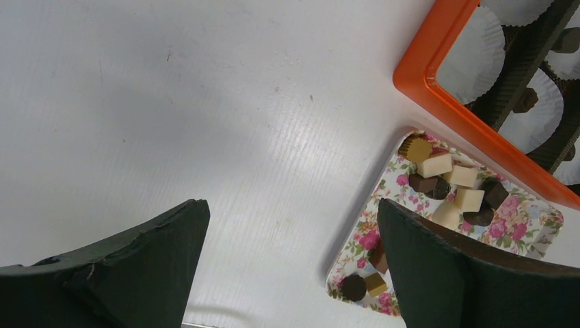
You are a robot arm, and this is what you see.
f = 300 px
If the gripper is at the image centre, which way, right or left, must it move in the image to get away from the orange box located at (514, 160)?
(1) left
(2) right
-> (1)
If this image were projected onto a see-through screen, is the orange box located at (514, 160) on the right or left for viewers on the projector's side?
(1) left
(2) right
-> (2)
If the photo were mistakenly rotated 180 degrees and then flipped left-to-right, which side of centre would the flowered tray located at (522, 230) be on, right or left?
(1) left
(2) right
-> (2)
